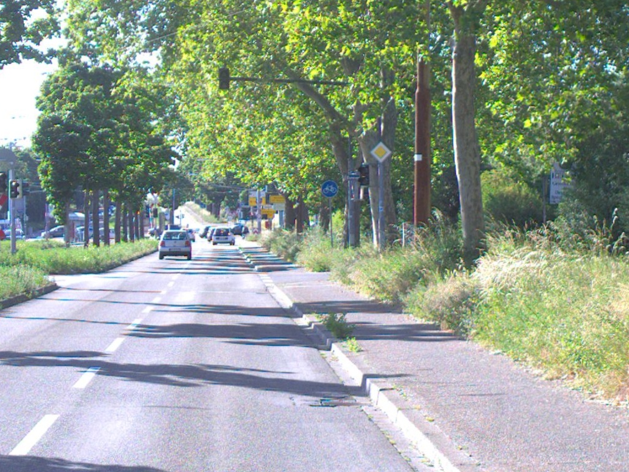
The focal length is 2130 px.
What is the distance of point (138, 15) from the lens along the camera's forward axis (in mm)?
56362

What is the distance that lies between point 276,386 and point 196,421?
402 cm

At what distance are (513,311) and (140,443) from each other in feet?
35.7

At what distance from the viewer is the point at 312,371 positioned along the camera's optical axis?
23.2m

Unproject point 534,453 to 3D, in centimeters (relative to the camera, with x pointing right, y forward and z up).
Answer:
(142, 1385, -140)

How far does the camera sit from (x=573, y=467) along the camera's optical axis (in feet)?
42.4

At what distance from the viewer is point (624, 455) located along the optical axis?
13578 millimetres

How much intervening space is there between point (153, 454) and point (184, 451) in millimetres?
281

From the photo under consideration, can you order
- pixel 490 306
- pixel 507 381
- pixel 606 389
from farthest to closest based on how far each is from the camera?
pixel 490 306
pixel 507 381
pixel 606 389

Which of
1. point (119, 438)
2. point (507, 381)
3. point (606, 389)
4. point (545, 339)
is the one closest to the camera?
point (119, 438)

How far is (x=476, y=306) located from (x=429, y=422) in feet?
40.0

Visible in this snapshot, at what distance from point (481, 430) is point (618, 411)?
1.63m

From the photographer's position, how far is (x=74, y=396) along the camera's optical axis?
19.1 meters

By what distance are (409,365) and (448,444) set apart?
8011mm

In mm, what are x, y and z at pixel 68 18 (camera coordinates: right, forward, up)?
(-5684, 49038, 4967)

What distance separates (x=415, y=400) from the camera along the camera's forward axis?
18.3 m

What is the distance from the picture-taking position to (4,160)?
56.2 meters

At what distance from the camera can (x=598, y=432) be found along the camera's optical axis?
49.5 feet

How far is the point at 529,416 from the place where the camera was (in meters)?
16.4

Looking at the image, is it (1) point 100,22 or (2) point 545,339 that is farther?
(1) point 100,22

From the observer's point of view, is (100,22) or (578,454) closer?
(578,454)

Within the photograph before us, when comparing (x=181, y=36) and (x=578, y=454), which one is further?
(x=181, y=36)

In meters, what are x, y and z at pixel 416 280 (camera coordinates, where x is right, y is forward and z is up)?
(1.80, 38.02, -0.80)
